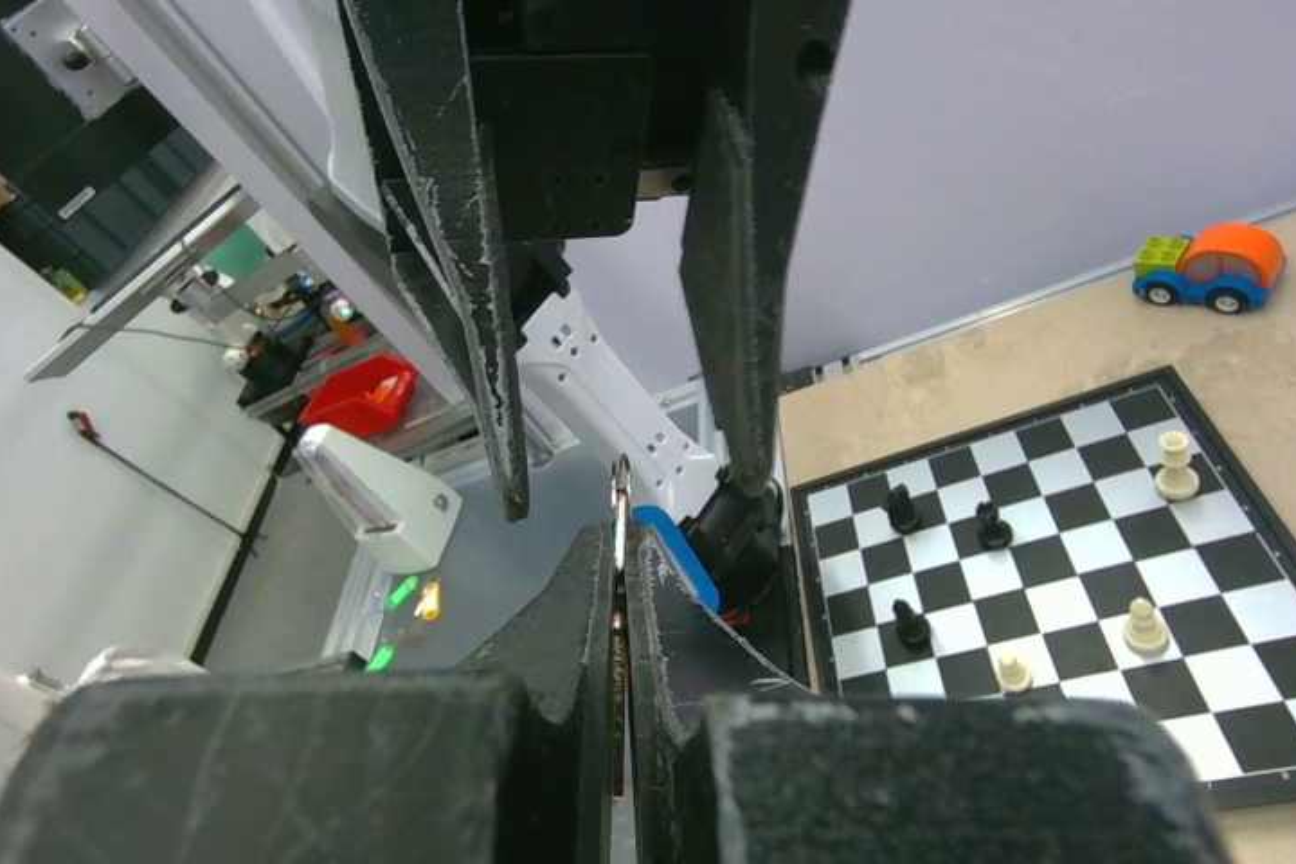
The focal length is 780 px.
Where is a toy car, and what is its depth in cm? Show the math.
Pixel: (1215, 269)
Edges: (1204, 303), (1214, 226)
Span in the image = sqrt((1214 - 1204)^2 + (303 - 226)^2) = 78 px
Real span: about 6.1 cm
Distance from the camera = focal length * real span / span in the image = 780 * 6.1 / 78 = 61.0 cm
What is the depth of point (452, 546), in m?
0.946
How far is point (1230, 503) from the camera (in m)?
0.520
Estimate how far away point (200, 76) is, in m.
0.659
